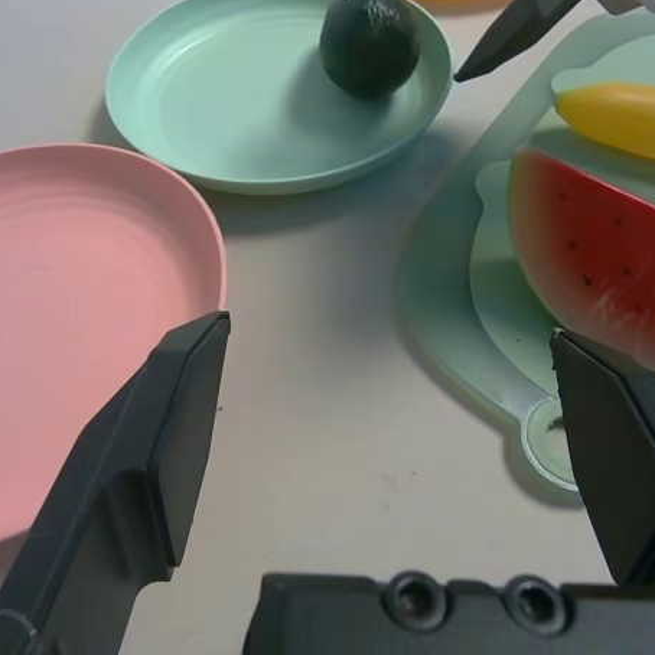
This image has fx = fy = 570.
> check: width of the avocado < 4 cm? Return a boolean.
False
> I want to know how far the avocado is from the camera.
Approximately 31.9 cm.
